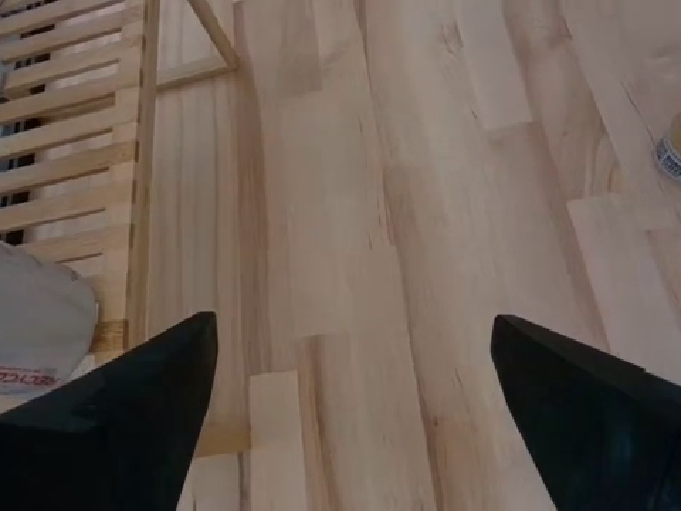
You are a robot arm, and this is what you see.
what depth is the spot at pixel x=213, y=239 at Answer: 425mm
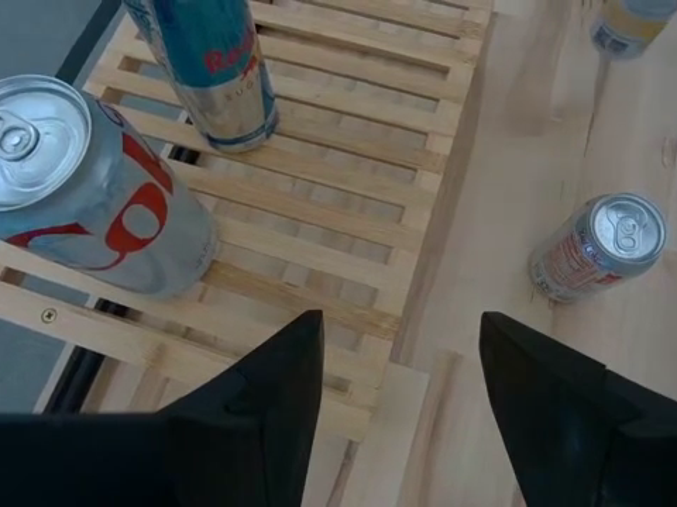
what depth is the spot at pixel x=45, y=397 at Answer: 419mm
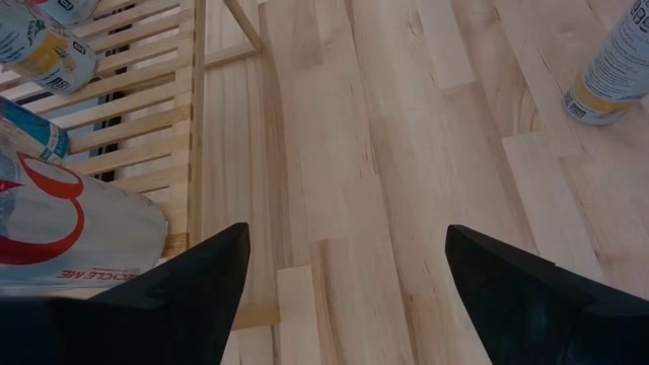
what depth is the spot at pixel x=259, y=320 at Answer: 364mm
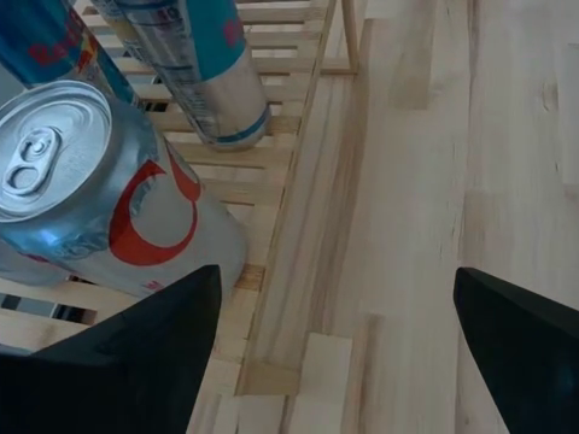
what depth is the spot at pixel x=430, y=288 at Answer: 360mm
